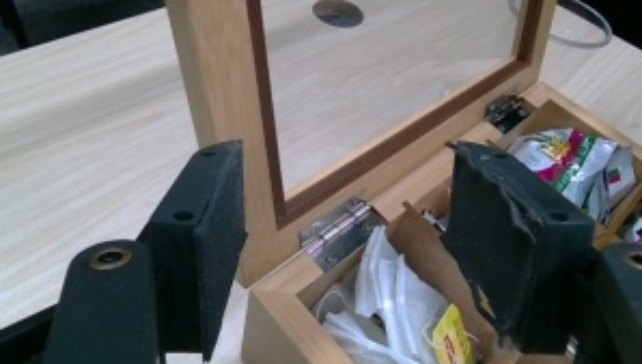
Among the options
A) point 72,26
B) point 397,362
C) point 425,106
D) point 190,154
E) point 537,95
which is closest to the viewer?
point 397,362

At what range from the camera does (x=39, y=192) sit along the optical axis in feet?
0.875

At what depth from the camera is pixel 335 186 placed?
19.0 centimetres

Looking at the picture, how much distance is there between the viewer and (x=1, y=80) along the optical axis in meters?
0.314

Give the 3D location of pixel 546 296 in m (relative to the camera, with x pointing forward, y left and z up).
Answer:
(0.072, -0.034, -0.017)

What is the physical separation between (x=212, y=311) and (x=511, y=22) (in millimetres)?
244

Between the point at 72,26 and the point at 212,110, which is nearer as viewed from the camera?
the point at 212,110

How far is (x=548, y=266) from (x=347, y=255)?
126 mm

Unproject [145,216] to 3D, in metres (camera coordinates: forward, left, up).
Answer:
(0.269, 0.101, -0.020)

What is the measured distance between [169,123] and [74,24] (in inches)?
48.24

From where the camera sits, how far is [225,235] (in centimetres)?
8.5

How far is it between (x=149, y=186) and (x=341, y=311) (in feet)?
0.501

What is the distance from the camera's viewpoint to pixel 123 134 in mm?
303

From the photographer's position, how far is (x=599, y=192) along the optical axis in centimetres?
24.8

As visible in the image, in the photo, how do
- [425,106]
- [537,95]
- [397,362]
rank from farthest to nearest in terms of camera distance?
[537,95], [425,106], [397,362]

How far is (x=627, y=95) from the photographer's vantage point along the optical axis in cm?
43.1

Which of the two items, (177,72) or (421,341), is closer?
(421,341)

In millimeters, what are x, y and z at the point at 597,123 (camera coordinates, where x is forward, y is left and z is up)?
(274, -162, 34)

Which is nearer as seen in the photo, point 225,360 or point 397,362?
point 397,362

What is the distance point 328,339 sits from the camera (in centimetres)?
16.7

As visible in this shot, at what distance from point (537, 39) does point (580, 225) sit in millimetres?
231

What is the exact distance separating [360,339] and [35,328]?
124 millimetres

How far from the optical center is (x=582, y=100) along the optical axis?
41.5cm
